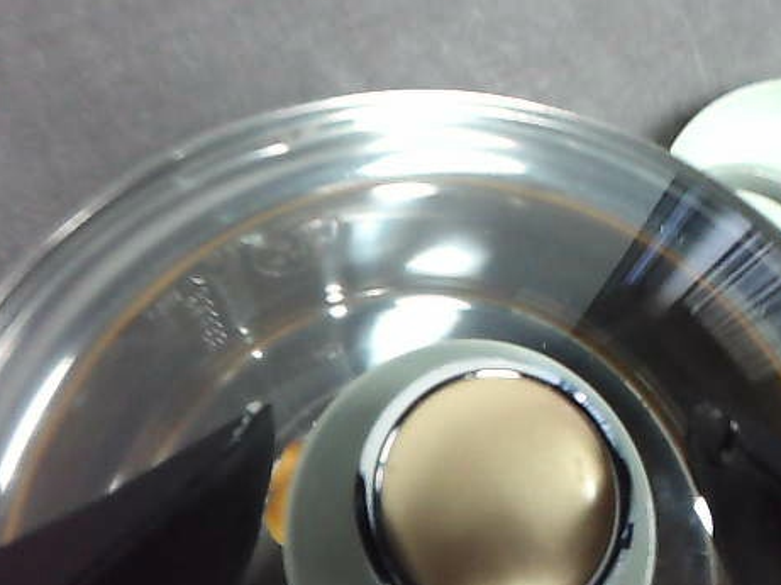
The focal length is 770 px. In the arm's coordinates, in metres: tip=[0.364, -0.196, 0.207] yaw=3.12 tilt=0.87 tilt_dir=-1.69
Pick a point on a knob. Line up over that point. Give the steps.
Knob: at (502, 499)
Spot straight below the gripper: (483, 427)
Gap right in the picture ≈ 0.003 m
Gap up in the picture ≈ -0.013 m
Picture right, in the arm's axes = (cos(yaw), sin(yaw)) = (cos(3.12), sin(3.12)) = (-1.000, 0.022)
Picture up, in the arm's axes = (-sin(yaw), cos(yaw)) = (-0.022, -1.000)
Move = gap right · picture right + gap up · picture up = 0.003 · (-1.000, 0.022) + (-0.013) · (-0.022, -1.000) = (-0.003, 0.013) m
New position = tip + move = (0.364, -0.196) + (-0.003, 0.013) = (0.361, -0.183) m
Length of the move = √((-0.003)² + 0.013²) = 0.013 m
Lined up before the move (within 0.02 m)? 0.013 < 0.02, so yes
